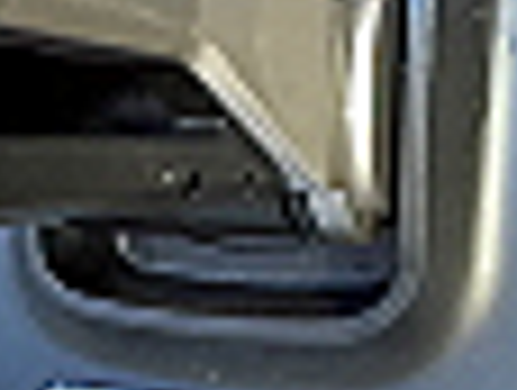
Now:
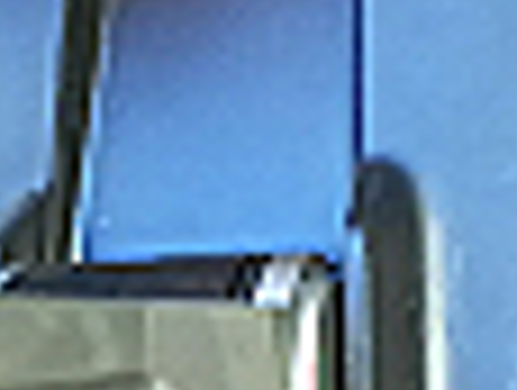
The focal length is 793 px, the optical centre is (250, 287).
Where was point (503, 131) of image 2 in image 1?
out of view
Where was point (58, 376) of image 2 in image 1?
out of view
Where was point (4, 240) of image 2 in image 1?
out of view
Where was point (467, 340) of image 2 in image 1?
out of view
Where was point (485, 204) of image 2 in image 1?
out of view
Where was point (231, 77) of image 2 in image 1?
out of view
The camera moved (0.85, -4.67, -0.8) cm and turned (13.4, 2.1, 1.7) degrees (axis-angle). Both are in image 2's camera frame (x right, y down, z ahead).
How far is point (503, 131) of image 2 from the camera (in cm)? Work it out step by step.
In image 1: out of view, so can't triangulate
Depth by eye ≈ 39.4 cm
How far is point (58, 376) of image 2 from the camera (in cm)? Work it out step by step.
In image 1: out of view, so can't triangulate
Depth by eye ≈ 20.9 cm
